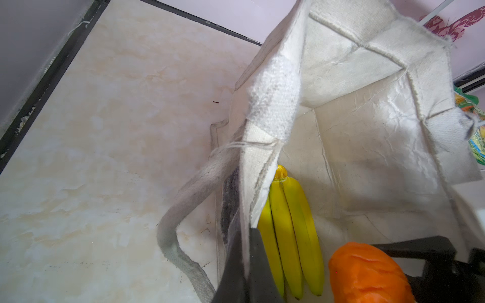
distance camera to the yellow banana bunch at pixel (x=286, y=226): 28.1 cm
